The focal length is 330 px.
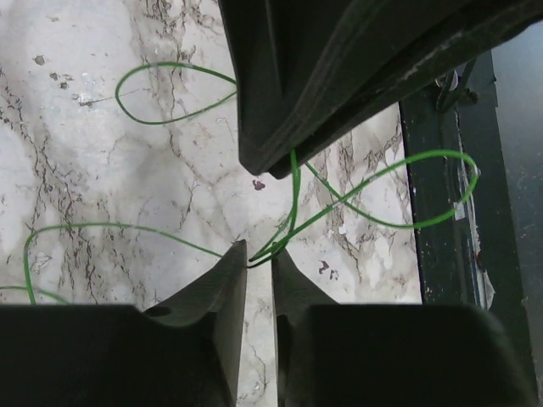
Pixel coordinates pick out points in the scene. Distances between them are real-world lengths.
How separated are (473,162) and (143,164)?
301 mm

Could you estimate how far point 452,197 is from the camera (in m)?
0.312

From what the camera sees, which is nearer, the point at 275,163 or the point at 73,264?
the point at 275,163

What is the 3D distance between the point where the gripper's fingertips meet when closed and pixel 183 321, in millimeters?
87

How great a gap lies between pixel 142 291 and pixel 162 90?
5.25 inches

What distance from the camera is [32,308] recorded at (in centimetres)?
3.4

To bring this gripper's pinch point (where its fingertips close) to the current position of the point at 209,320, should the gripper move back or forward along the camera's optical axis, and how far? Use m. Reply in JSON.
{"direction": "back", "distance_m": 0.083}

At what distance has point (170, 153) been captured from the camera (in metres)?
0.222

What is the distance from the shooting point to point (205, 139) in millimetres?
232

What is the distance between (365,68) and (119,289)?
19.5 centimetres

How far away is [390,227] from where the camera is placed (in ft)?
0.924

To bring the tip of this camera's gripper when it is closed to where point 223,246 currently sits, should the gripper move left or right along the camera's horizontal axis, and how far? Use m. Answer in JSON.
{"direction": "left", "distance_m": 0.028}

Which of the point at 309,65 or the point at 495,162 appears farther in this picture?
the point at 495,162

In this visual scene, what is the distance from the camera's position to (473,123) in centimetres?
33.0

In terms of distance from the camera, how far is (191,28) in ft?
0.776

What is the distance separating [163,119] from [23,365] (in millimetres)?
213

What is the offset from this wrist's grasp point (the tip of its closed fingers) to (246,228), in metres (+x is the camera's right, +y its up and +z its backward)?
(-0.013, 0.004, -0.086)

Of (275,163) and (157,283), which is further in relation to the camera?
(157,283)

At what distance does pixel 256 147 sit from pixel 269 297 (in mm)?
159

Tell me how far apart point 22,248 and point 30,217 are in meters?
0.018

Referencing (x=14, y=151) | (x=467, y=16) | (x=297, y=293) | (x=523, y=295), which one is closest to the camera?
(x=467, y=16)

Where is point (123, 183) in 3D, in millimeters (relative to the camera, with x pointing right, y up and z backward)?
(-95, 15, -210)

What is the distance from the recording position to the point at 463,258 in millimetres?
307

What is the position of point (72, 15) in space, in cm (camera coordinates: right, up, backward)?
(-12.8, 12.2, -20.9)

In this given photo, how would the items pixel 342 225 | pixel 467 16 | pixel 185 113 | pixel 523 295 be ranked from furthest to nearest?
1. pixel 523 295
2. pixel 342 225
3. pixel 185 113
4. pixel 467 16

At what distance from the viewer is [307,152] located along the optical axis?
9.6cm

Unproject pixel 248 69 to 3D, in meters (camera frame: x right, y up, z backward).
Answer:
(-0.007, 0.039, -0.094)
